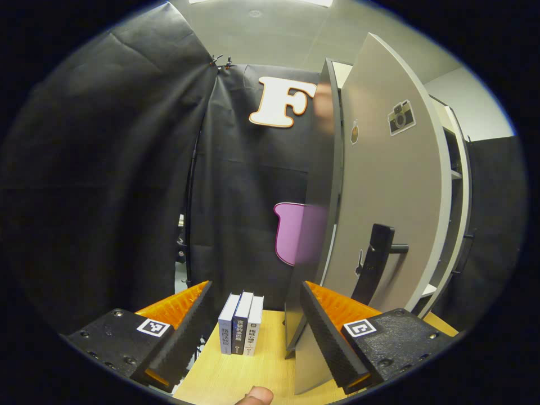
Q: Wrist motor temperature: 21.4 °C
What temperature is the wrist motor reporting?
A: 21.4 °C
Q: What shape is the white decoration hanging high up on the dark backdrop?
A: It is shaped like a capital letter F.
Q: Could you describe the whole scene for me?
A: A gripper with black and orange fingers faces a light wooden surface where a few books stand upright. To the right is a cabinet with a pale grey door standing open, and behind everything hangs a black sheet with a white letter on it. A pinkish-purple panel is also visible near the cabinet.
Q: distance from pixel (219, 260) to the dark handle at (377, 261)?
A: approximately 25.3 in
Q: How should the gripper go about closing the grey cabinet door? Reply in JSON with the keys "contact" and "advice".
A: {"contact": "the black handle or the flat face of the door", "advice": "Push gently and steadily so the door swings on its hinges, and make sure nothing, including the person's finger, is in its way."}
